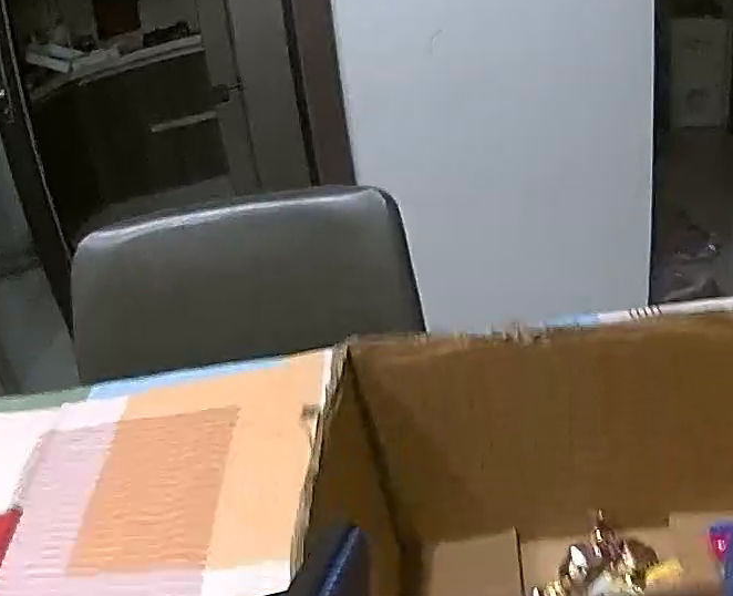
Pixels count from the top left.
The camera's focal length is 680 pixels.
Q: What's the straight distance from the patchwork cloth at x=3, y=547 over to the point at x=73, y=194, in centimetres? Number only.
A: 316
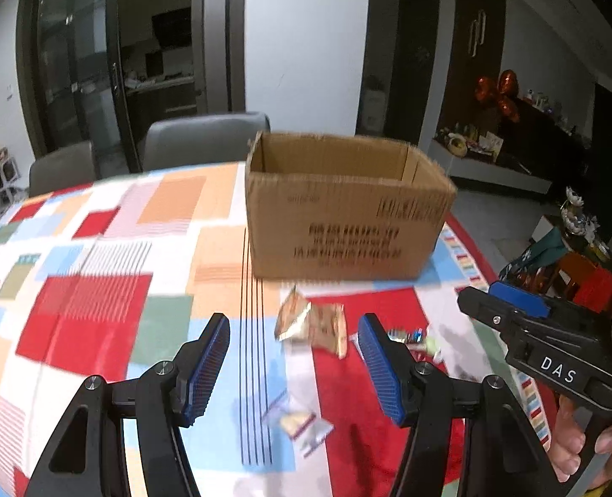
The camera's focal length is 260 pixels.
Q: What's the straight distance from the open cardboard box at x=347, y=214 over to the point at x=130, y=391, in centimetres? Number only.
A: 24
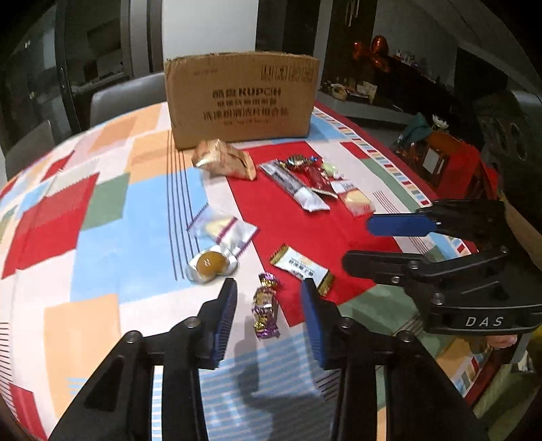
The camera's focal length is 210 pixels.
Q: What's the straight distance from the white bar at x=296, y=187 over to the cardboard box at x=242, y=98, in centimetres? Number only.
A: 16
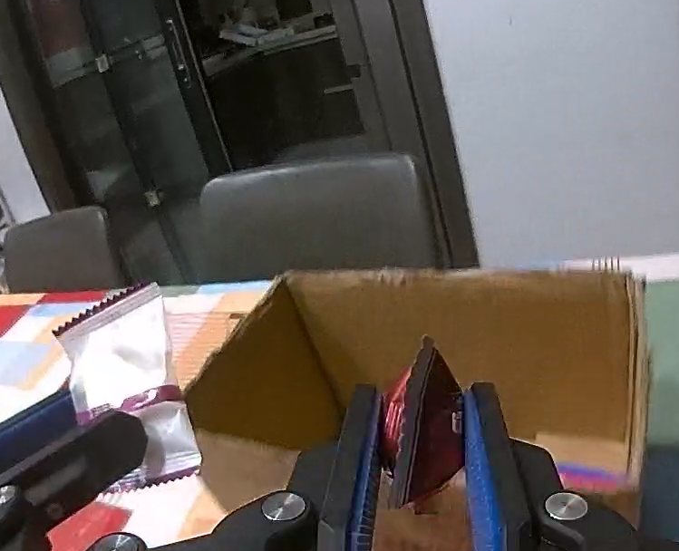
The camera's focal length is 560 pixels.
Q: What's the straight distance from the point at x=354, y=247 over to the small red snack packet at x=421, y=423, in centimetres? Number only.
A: 61
